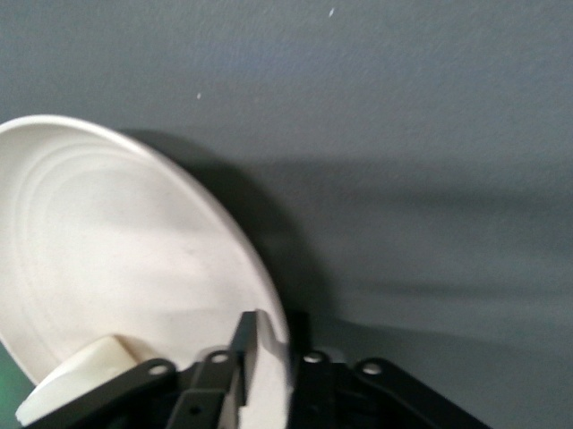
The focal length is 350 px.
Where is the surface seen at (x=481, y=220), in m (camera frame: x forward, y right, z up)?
(0.117, 0.066, -0.002)

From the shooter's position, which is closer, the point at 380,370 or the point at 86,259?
the point at 380,370

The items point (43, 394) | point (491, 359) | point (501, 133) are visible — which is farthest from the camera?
point (43, 394)

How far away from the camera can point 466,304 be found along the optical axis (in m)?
0.129

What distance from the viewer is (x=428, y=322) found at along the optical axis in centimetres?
13.7

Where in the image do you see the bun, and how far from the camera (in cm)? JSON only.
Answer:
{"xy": [76, 384], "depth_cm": 16.6}

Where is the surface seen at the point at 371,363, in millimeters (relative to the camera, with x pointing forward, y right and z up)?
(113, 27, -48)

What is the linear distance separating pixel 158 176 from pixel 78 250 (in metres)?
0.073

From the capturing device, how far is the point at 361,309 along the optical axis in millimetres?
146

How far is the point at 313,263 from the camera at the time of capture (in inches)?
5.75

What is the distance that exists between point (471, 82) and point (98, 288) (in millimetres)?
195

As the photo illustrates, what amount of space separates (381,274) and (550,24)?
0.308 ft

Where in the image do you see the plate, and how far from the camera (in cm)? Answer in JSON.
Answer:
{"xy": [134, 241], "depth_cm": 16.4}

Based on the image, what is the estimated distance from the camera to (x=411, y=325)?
14.0cm

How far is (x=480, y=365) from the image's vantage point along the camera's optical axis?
0.136m

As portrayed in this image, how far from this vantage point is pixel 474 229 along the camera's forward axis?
0.119m

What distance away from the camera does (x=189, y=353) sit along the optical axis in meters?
0.179

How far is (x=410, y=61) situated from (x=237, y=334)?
0.118 meters

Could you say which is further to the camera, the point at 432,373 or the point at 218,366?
the point at 432,373
